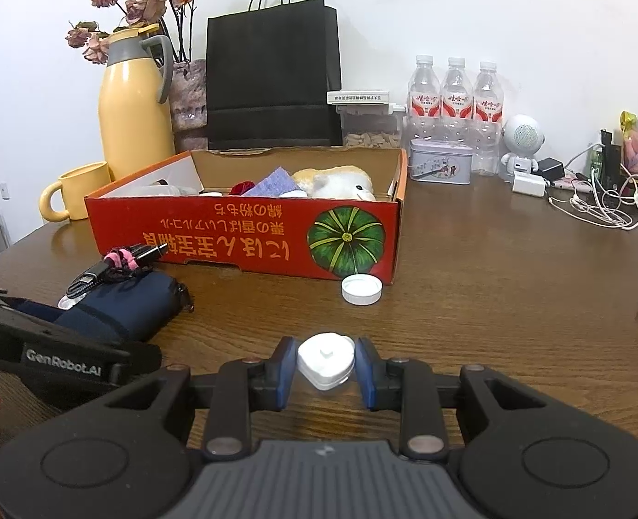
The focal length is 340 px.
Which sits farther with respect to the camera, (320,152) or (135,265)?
(320,152)

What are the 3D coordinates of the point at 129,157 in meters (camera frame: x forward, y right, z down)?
(0.510, -0.329, -0.176)

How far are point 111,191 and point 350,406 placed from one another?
1.155ft

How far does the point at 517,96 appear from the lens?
0.543 metres

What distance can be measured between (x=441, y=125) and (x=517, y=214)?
0.253 meters

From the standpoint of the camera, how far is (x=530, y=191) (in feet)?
1.592

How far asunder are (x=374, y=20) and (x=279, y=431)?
693 millimetres

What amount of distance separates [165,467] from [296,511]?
23mm

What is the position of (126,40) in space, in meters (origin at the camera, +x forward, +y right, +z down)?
(0.439, -0.339, -0.381)

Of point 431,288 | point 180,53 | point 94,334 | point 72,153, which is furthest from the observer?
point 72,153

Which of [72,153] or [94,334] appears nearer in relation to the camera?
[94,334]

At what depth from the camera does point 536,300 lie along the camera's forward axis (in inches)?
9.40

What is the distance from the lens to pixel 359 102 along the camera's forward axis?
492mm

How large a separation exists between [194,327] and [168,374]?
6.10 inches

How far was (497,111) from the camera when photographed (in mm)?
527

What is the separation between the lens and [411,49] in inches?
22.09

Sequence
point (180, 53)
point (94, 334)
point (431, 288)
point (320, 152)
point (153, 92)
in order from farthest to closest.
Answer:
point (180, 53), point (153, 92), point (320, 152), point (431, 288), point (94, 334)

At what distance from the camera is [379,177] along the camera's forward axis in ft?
1.473

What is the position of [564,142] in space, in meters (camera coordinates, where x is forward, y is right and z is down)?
(0.551, 0.510, -0.245)

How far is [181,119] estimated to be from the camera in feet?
2.013

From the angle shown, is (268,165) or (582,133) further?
(582,133)

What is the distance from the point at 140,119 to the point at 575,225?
0.700m

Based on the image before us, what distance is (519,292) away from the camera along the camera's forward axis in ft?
0.822
